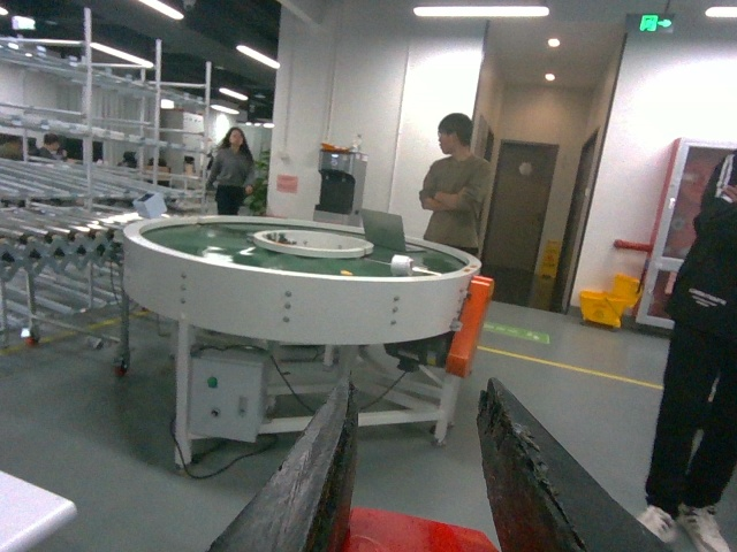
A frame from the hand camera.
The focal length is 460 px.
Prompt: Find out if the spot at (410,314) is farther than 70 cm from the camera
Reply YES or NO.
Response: YES

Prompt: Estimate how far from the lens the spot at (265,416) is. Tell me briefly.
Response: Seen from the camera, the spot at (265,416) lies at a depth of 190.6 cm.

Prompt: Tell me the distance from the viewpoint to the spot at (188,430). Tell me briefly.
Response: The spot at (188,430) appears at a camera distance of 171.4 cm.

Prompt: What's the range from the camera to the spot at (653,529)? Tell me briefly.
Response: In camera coordinates, the spot at (653,529) has a depth of 179.0 cm.

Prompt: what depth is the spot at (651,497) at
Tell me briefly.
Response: Relative to the camera, the spot at (651,497) sits at a depth of 182.8 cm.

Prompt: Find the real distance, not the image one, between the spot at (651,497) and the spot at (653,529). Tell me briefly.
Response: The spot at (651,497) and the spot at (653,529) are 11.4 cm apart.

